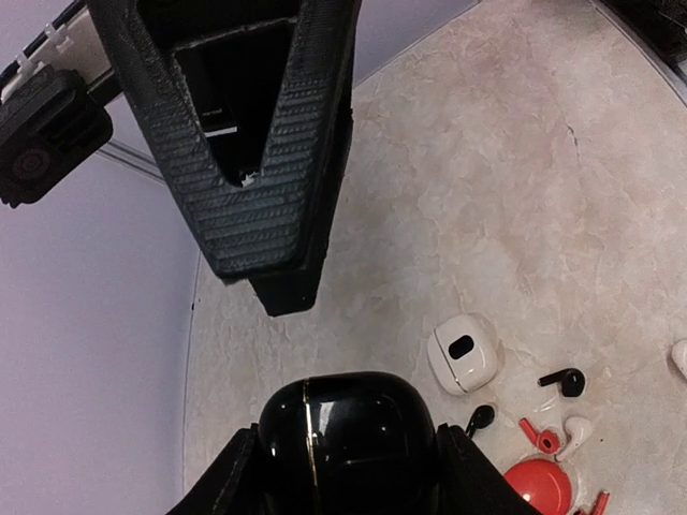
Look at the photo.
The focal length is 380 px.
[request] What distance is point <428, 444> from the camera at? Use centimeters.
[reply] Looks like 8.0 cm.
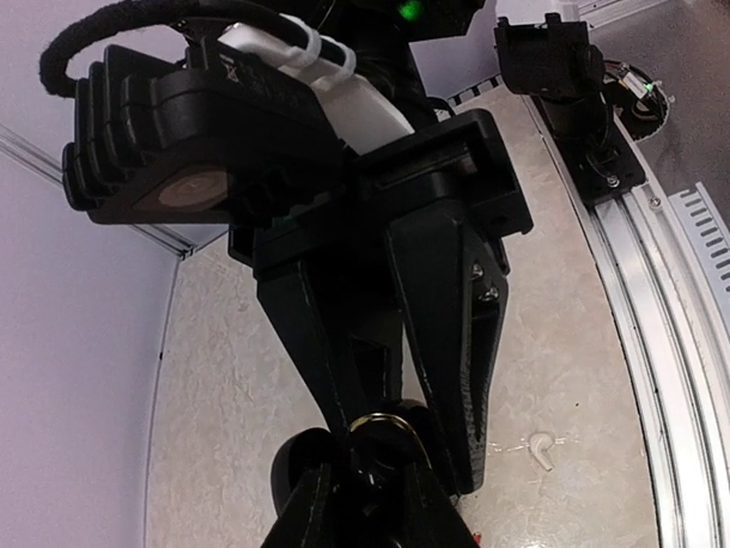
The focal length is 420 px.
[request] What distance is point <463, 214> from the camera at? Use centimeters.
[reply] Looks like 10.8 cm.
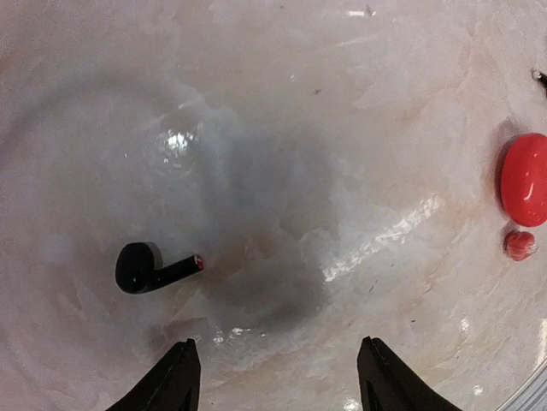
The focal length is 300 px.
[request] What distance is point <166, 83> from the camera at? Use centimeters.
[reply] Looks like 9.7 cm.
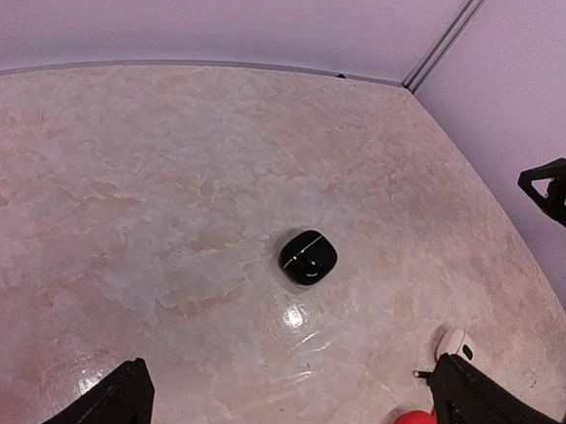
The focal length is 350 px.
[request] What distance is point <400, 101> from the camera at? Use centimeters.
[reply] Looks like 66.8 cm.
